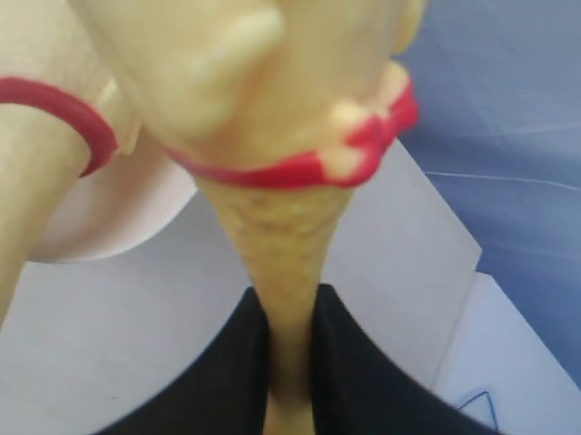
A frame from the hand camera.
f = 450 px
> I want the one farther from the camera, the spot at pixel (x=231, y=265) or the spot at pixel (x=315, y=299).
The spot at pixel (x=231, y=265).
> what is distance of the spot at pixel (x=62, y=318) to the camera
12.0 inches.
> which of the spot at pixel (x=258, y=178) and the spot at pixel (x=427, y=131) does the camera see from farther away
The spot at pixel (x=427, y=131).
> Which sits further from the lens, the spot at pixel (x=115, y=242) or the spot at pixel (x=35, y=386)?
The spot at pixel (x=35, y=386).
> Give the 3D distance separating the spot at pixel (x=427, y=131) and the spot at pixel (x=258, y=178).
24.4 inches.
